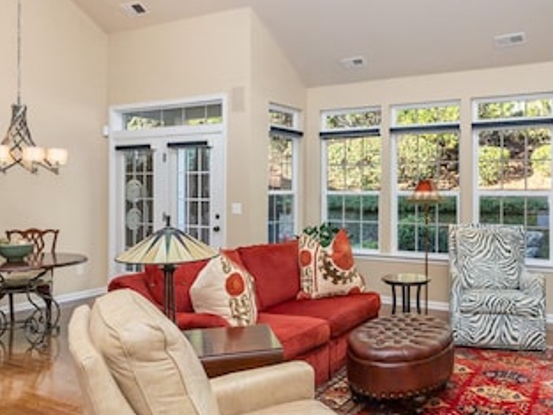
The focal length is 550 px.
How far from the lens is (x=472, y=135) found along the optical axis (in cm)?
579

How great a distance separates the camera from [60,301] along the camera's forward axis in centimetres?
662

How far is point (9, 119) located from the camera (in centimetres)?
624

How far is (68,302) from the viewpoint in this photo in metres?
6.65

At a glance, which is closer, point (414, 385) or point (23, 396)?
point (414, 385)

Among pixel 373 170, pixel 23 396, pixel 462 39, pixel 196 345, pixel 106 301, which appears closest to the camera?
pixel 106 301

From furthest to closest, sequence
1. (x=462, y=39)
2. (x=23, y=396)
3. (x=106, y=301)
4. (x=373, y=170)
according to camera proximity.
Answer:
(x=373, y=170)
(x=462, y=39)
(x=23, y=396)
(x=106, y=301)

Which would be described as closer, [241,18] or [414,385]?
[414,385]

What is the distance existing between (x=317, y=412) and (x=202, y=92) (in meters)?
4.59

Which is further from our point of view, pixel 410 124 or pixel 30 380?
pixel 410 124

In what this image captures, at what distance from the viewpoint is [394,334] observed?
334cm

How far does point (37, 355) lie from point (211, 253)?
2.67m

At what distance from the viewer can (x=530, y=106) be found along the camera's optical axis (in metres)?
5.49

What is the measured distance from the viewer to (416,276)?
5043 millimetres

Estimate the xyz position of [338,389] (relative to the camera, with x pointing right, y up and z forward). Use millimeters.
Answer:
(424, -1209, 3677)

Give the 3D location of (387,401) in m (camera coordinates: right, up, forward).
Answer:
(0.68, -1.17, 3.31)

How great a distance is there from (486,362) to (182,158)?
4.00 metres

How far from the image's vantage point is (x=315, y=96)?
22.0 ft

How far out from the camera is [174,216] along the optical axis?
662 centimetres

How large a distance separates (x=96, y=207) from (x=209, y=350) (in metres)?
4.87

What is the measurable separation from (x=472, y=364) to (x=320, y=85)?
3.81m

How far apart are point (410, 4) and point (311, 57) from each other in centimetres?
144

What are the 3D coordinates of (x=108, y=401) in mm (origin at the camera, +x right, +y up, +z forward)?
(-436, -509, 1503)
